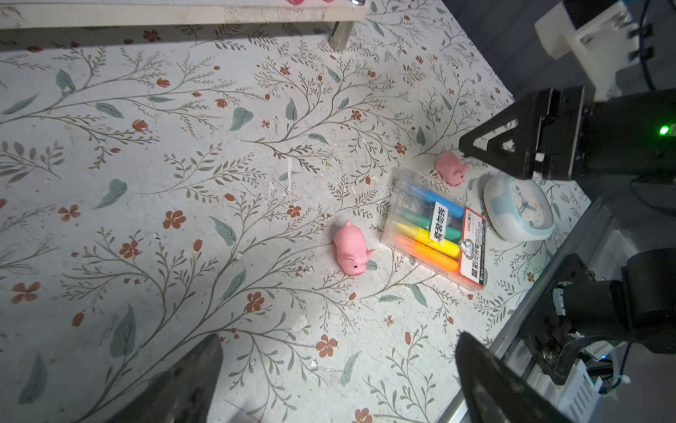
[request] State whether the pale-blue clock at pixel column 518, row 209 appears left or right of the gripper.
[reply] right
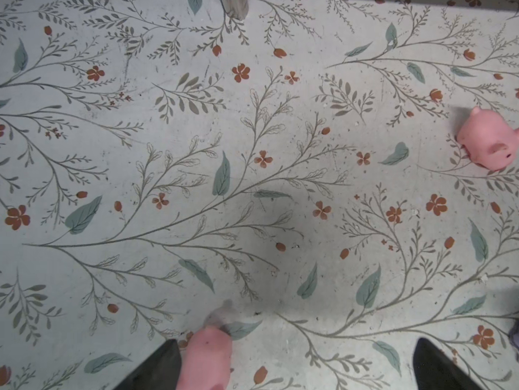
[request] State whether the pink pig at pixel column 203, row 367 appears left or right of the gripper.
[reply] left
